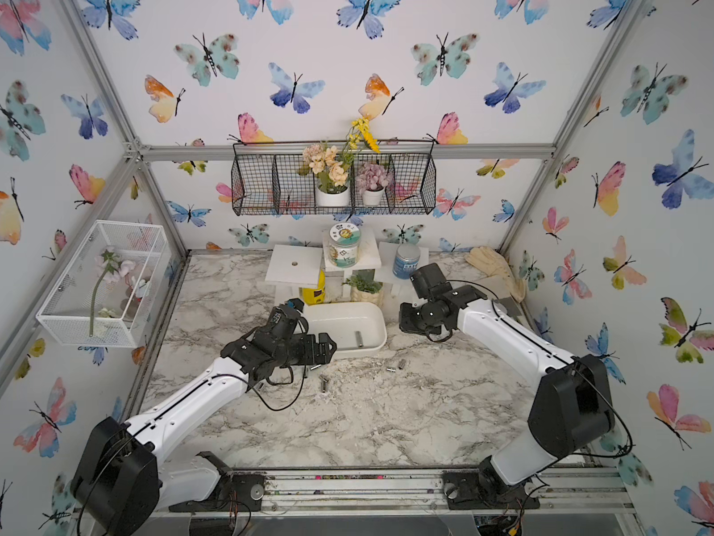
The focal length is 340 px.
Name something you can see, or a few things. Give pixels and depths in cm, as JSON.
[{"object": "yellow bottle", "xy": [317, 296], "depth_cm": 102.4}, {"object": "beige flowers white pot", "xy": [333, 185], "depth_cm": 84.4}, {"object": "beige work glove", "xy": [488, 259], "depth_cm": 120.5}, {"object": "green lidded jar", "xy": [344, 237], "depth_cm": 82.9}, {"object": "purple flowers white pot", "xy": [371, 179], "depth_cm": 91.2}, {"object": "small succulent pot", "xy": [362, 291], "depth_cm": 99.5}]
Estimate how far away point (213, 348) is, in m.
0.990
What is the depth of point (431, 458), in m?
0.804
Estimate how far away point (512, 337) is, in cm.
52.7
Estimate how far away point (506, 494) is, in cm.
68.5
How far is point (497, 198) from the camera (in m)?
1.102
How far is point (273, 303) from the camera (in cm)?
108.5
